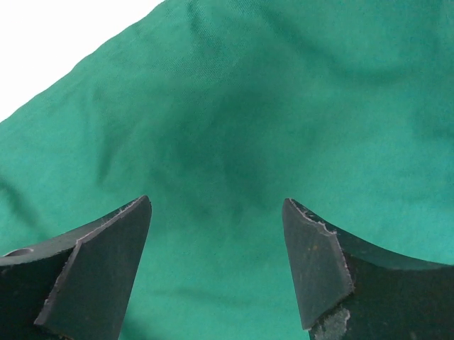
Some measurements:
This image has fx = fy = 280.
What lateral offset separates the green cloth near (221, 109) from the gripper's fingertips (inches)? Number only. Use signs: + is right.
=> +0.1
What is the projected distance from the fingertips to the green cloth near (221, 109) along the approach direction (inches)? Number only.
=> 1.9
